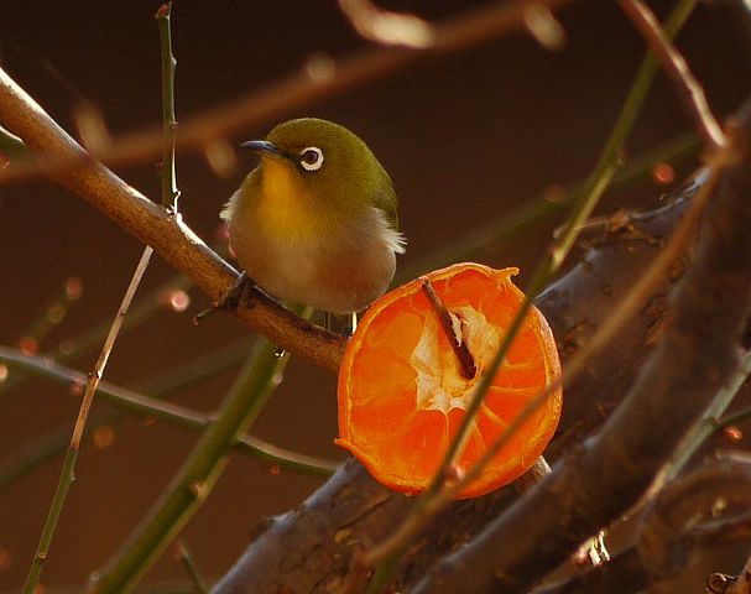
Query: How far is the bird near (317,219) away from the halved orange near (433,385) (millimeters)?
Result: The 3D distance between the bird near (317,219) and the halved orange near (433,385) comes to 155 mm.
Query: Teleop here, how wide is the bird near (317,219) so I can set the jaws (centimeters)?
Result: A grasp on the bird near (317,219) requires a jaw opening of about 5.3 cm.
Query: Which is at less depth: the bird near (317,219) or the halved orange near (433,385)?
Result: For the bird near (317,219) versus the halved orange near (433,385), closer to the camera is the halved orange.
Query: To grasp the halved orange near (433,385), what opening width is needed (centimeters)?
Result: A grasp on the halved orange near (433,385) requires a jaw opening of about 5.3 cm.
